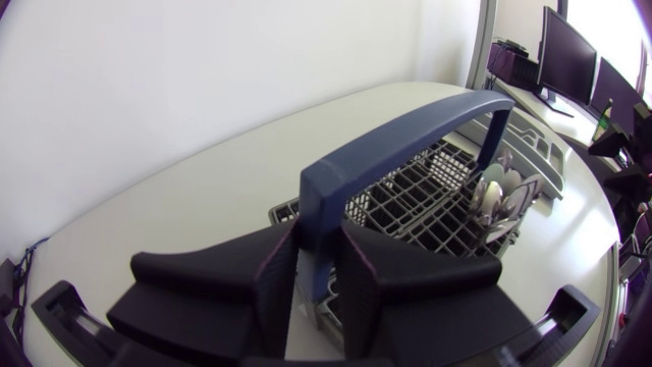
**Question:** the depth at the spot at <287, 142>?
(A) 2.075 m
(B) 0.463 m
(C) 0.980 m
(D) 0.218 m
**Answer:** (B)

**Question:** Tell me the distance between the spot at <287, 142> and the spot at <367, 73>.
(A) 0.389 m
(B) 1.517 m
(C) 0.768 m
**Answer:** (A)

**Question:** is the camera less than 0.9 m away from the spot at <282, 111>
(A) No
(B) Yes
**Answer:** (B)

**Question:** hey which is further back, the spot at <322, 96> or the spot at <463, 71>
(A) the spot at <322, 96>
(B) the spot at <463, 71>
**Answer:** (B)

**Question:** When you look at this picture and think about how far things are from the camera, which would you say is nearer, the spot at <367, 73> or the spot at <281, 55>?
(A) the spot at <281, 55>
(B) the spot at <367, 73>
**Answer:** (A)

